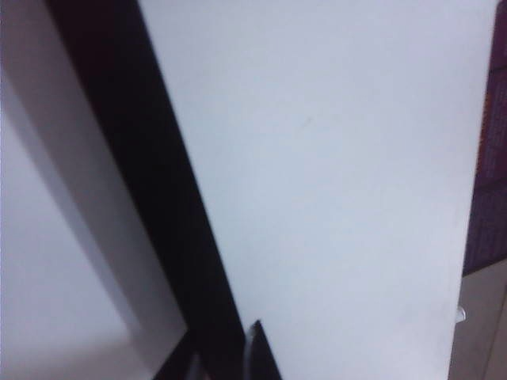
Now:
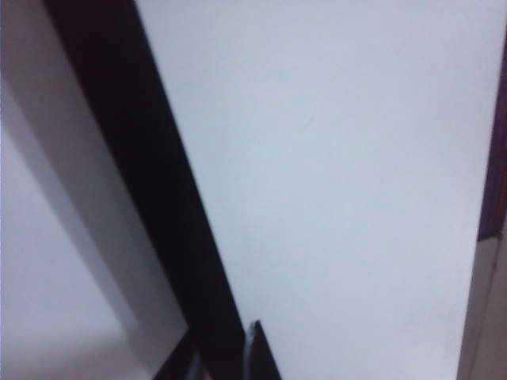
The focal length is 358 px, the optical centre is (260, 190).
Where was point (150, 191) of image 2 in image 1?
moved
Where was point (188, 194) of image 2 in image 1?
moved
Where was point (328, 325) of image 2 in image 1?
out of view
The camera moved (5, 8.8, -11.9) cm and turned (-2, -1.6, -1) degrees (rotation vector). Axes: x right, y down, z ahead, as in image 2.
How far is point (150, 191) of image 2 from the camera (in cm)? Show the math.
Same point in image 1: it moved, so can't triangulate
Depth ≈ 7.9 cm
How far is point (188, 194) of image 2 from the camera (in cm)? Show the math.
Same point in image 1: it moved, so can't triangulate
Depth ≈ 8.2 cm
